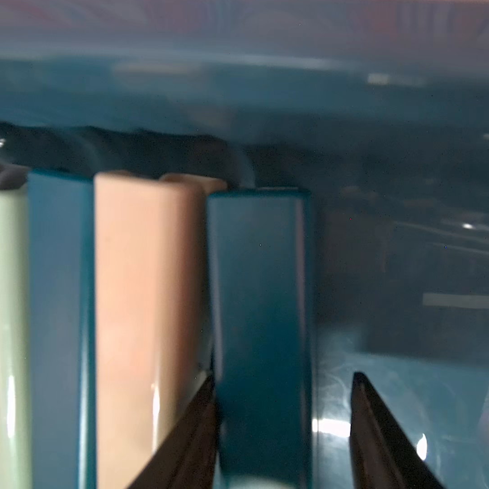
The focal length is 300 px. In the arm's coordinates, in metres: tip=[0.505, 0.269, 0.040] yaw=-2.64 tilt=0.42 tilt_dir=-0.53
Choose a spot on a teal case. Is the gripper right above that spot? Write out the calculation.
Teal case: pixel (261, 312)
Where the gripper would land: (292, 391)
Offset right in the picture ~ -0.007 m
Offset up in the picture ~ 0.028 m
Picture right, in the arm's axes = (cos(yaw), sin(yaw)) = (cos(-2.64), sin(-2.64)) = (-0.877, -0.481)
Picture up, in the arm's axes = (-sin(yaw), cos(yaw)) = (0.481, -0.877)
Move = offset right * picture right + offset up * picture up = -0.007 * (-0.877, -0.481) + 0.028 * (0.481, -0.877) = (0.020, -0.021) m
New position = tip + move = (0.505, 0.269) + (0.020, -0.021) = (0.525, 0.248) m
Length of the move = sqrt(0.020**2 + (-0.021)**2) = 0.029 m
Lined up (within 0.02 m)? 0.029 >= 0.02, so no
